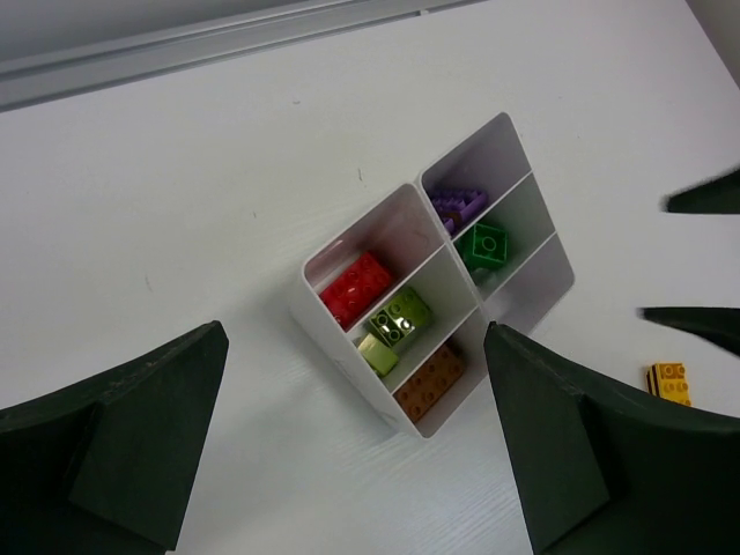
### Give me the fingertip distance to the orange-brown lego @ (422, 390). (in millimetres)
Approximately 236 millimetres.

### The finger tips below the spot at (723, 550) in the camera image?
No.

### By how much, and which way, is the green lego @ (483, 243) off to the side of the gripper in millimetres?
Right by 105 millimetres.

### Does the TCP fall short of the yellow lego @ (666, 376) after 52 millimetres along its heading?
Yes.

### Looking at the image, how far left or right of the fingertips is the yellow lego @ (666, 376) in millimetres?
Right by 294 millimetres.

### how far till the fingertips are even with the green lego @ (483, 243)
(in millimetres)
Approximately 198 millimetres.

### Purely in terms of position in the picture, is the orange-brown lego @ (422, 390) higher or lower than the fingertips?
Lower.

